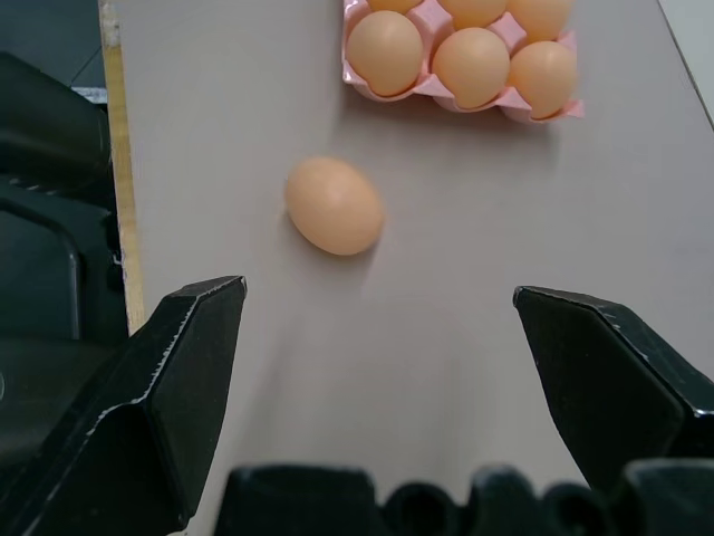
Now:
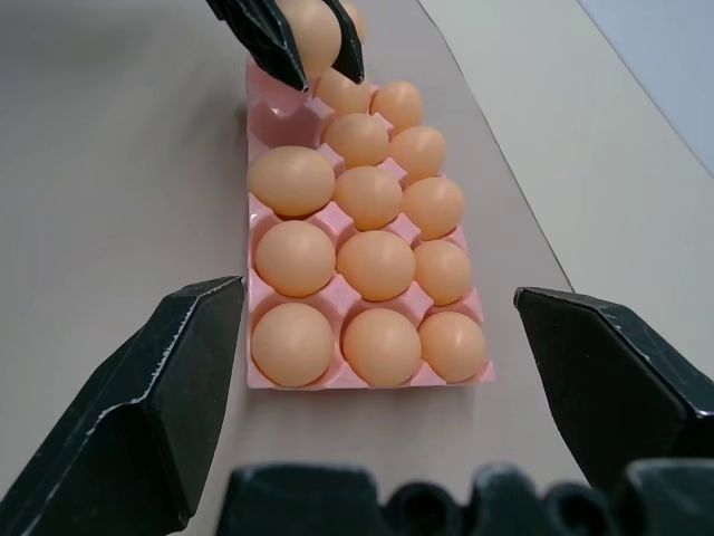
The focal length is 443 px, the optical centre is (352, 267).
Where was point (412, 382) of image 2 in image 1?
[498, 101]
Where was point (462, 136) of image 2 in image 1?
out of view
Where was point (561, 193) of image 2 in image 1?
out of view
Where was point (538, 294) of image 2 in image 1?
on the gripper
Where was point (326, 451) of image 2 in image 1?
[411, 164]
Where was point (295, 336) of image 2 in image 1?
[387, 33]
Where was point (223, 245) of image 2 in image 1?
out of view
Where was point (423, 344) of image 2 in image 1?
[511, 68]
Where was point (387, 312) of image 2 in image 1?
[478, 30]
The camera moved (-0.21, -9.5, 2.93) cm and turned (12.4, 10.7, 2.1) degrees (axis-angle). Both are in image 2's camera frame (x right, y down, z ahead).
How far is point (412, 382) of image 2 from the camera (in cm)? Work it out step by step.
Match in image 1: (498, 101)
Lens distortion: small
Without the rotation = (498, 101) rotated by (-12.4, -10.7, -2.1) degrees = (401, 205)
Disparity in y = 205 − 382 = -177 px
Pixels from centre = 205 − 267 = -62 px
Depth = (focal length × move down − pixels from centre × move ahead) / disparity = (443 × (-9.5) − (-62) × 2.93) / (-177) = (-4208.5 − (-181.66)) / (-177) = -4026.84 / (-177) = 22.8 cm
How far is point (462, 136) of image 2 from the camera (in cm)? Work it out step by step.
Match in image 1: out of view, so can't triangulate
Depth by eye ≈ 40.2 cm
